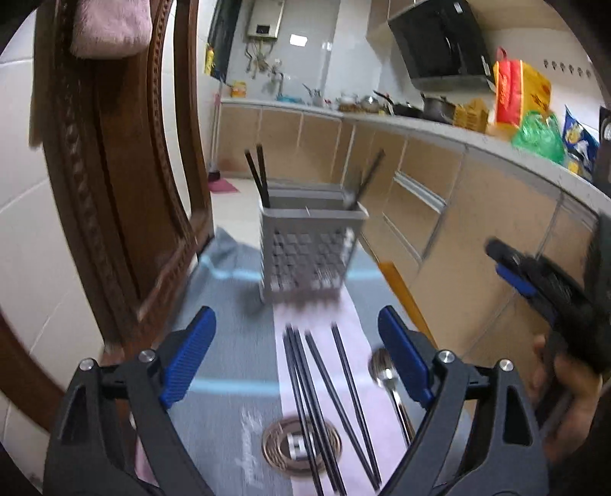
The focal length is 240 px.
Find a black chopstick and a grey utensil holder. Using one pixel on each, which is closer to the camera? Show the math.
Black chopstick: pixel (342, 416), depth ~ 21.1 cm
Grey utensil holder: pixel (308, 229), depth ~ 30.1 cm
Comparison: 21.1 < 30.1
Closer to the camera: black chopstick
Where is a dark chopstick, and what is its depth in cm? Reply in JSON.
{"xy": [287, 343], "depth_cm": 29.9}
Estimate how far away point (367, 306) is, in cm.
36.8
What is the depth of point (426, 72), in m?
1.194
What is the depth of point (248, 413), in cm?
20.7
